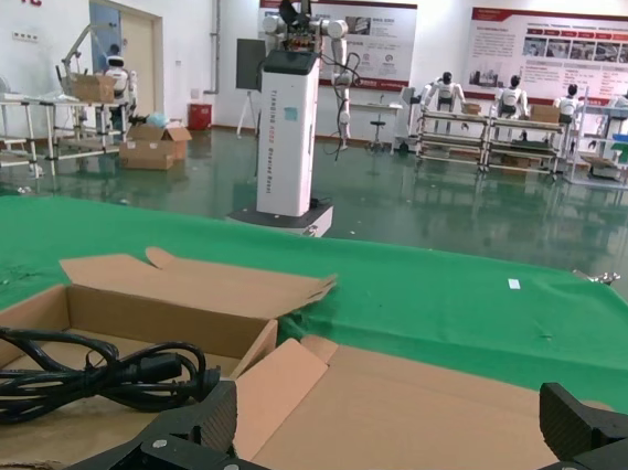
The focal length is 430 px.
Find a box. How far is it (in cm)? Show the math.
Pixel: (89, 88)
Edge pixels: (92, 103), (93, 75)
Span in pixels = sqrt((93 - 92)^2 + (103 - 75)^2) = 28 px
Physical span: about 29.9 cm
Distance = focal length * physical span / span in pixels = 430 * 29.9 / 28 = 459.2 cm
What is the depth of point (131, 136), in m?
4.92
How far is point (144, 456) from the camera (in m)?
0.11
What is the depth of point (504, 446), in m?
0.35
